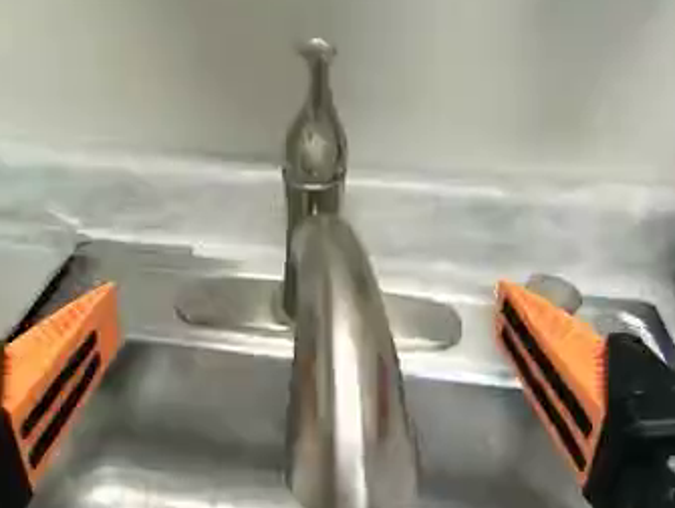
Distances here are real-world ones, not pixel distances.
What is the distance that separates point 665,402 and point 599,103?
0.349 metres

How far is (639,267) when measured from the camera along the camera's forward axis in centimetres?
47.8

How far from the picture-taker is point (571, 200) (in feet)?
1.453

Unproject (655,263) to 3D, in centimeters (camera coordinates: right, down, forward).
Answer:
(29.5, 0.6, 47.3)

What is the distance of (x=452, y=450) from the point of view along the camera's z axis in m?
0.456

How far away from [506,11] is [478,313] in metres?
0.257

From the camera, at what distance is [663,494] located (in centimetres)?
11.1

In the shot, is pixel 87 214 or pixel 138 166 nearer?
pixel 138 166

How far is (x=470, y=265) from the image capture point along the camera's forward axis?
492mm

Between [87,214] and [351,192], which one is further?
[87,214]

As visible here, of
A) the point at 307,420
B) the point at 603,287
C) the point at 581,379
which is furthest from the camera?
the point at 603,287

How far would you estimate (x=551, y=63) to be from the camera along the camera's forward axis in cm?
38.0

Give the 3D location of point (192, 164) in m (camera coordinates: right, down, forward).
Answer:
(-0.145, -0.088, 0.460)

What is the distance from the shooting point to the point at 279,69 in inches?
15.70

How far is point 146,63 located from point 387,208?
26.1 centimetres

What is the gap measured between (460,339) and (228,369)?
20.2 cm

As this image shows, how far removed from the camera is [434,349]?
0.428 meters

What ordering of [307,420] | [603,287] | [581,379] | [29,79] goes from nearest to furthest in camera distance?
[581,379] → [307,420] → [29,79] → [603,287]

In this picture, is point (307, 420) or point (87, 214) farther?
point (87, 214)

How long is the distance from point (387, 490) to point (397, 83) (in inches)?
12.52

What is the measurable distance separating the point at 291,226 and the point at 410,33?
182mm

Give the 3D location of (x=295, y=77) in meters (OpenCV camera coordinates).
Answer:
(-0.038, -0.154, 0.403)

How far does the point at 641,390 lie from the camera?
0.419 ft
